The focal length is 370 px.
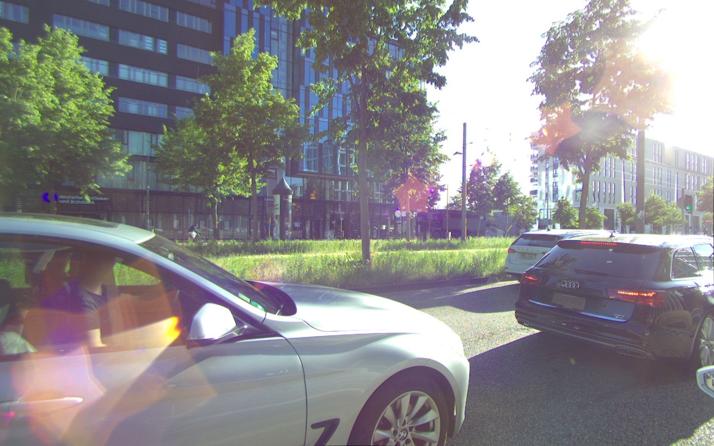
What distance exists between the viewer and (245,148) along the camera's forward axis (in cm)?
1867

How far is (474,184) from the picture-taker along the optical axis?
45.0m

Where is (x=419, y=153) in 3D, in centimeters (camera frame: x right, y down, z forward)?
(379, -440, 2325)

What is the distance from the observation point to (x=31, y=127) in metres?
14.8

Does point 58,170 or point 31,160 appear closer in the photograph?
point 31,160

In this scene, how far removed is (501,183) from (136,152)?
35.6 meters

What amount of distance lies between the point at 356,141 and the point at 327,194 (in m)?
40.4

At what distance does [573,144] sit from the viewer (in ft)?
42.7

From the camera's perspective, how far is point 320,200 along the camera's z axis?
47.9 meters

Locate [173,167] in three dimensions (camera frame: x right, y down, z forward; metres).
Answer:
(-14.40, -4.32, 28.31)

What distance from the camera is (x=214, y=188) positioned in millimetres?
26391

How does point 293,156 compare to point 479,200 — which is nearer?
point 293,156

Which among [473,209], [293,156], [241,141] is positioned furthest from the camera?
[473,209]

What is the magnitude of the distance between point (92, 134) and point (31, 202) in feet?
65.9

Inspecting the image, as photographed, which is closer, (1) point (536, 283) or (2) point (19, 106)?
(1) point (536, 283)

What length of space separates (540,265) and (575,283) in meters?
0.51

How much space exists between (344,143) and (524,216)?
45.1 m

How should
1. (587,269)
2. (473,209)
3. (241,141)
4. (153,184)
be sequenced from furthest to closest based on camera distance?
1. (473,209)
2. (153,184)
3. (241,141)
4. (587,269)

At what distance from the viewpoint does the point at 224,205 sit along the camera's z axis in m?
42.5

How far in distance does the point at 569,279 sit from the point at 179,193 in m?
42.3

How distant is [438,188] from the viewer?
126ft

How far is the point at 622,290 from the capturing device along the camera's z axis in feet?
12.5

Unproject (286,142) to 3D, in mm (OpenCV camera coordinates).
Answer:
(-3832, -4203, 19226)
